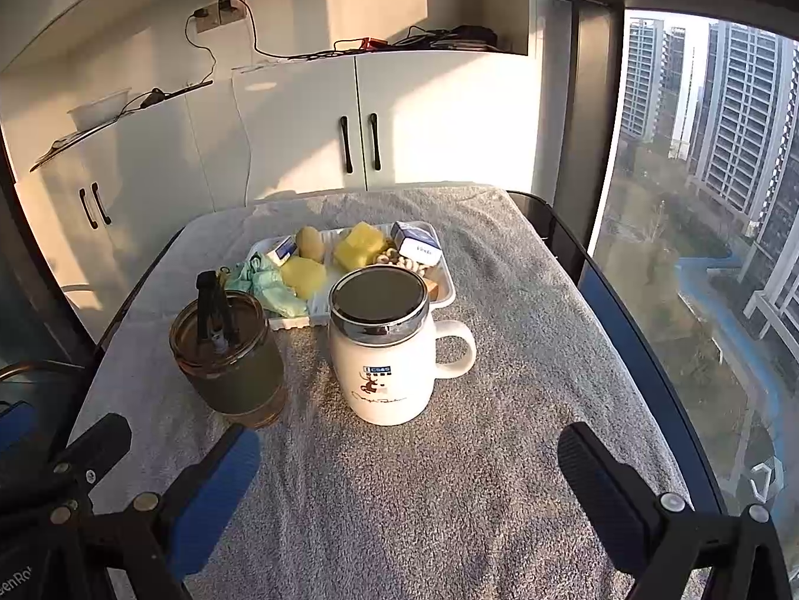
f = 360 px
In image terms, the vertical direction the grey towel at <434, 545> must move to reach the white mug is up.
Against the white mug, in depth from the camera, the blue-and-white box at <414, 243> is farther.
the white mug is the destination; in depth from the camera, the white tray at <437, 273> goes closer
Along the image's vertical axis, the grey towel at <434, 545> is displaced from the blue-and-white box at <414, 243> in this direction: down.
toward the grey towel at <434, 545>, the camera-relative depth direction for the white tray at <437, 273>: closer
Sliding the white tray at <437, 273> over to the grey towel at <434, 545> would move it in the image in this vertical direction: down.
